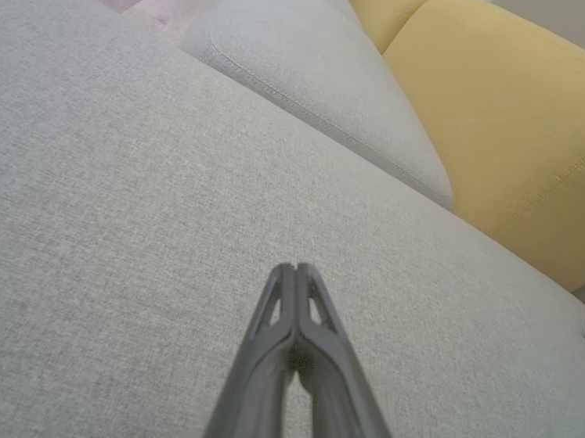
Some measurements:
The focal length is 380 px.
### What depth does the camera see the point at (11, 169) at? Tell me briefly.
About 0.175 meters from the camera.

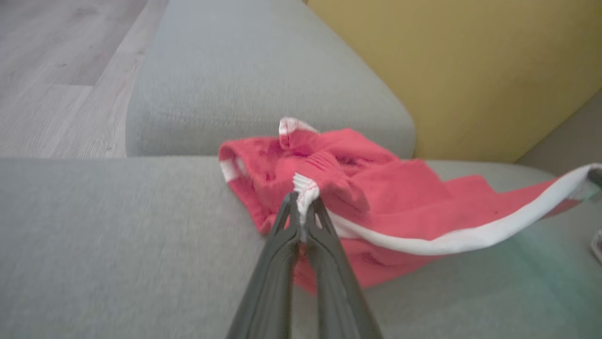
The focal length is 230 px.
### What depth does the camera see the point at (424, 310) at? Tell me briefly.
About 0.165 meters from the camera.

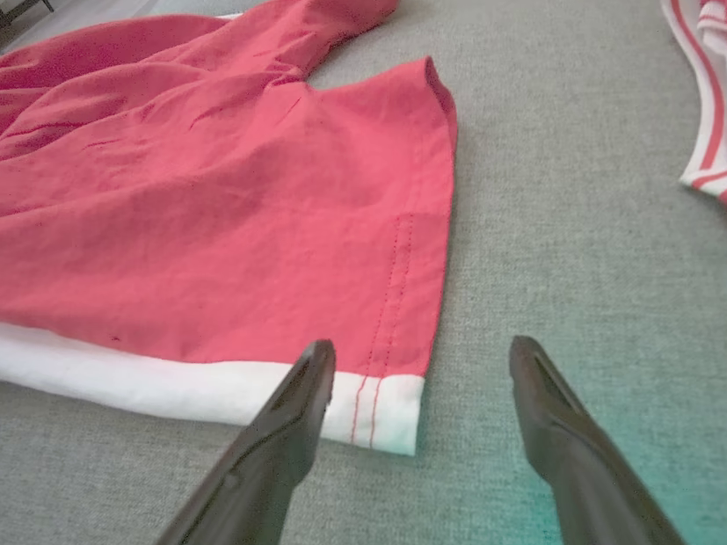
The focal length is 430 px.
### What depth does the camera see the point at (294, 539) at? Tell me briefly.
About 0.113 meters from the camera.

